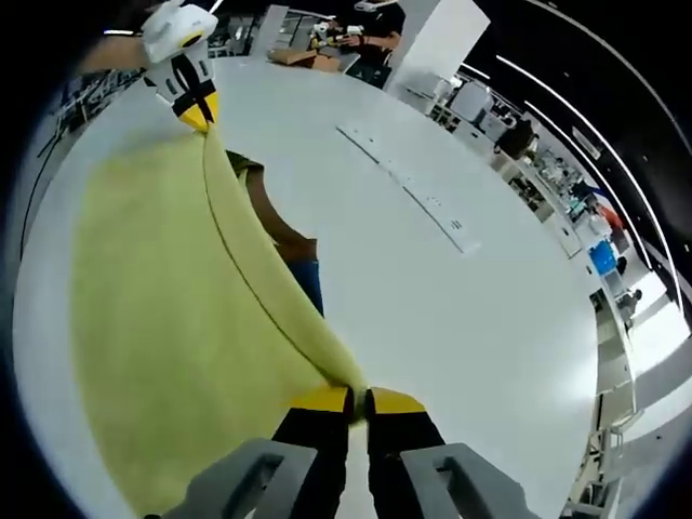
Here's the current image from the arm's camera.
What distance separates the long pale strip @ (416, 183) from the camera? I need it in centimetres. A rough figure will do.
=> 30 centimetres.
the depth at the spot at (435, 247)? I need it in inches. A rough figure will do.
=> 9 inches.
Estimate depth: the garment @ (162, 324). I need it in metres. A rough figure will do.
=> 0.10 metres.
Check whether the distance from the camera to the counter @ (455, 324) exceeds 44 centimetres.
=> Nope.
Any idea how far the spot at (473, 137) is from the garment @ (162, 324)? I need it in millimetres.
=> 2249 millimetres.
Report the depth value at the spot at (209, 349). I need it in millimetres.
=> 105 millimetres.
